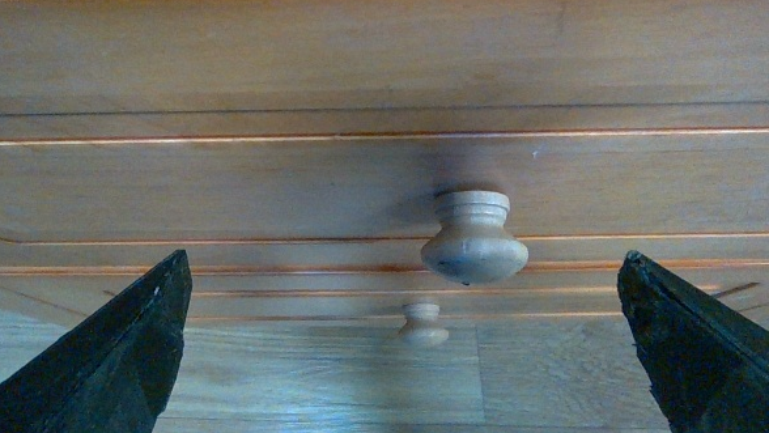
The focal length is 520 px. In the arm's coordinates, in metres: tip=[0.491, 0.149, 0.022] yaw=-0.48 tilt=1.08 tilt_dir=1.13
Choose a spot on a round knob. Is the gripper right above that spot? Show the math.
Round knob: at (475, 240)
Going straight down, the gripper lands at: (386, 415)
Gap right in the picture ≈ 0.017 m
Gap up in the picture ≈ 0.006 m
Picture right, in the arm's axes = (cos(yaw), sin(yaw)) = (cos(-0.48), sin(-0.48)) = (0.887, -0.462)
Picture up, in the arm's axes = (-sin(yaw), cos(yaw)) = (0.462, 0.887)
Move = gap right · picture right + gap up · picture up = 0.017 · (0.887, -0.462) + 0.006 · (0.462, 0.887) = (0.018, -0.003) m
New position = tip + move = (0.491, 0.149) + (0.018, -0.003) = (0.509, 0.146) m
Length of the move = √(0.018² + (-0.003)²) = 0.018 m
Lined up (within 0.02 m)? 0.018 < 0.02, so yes
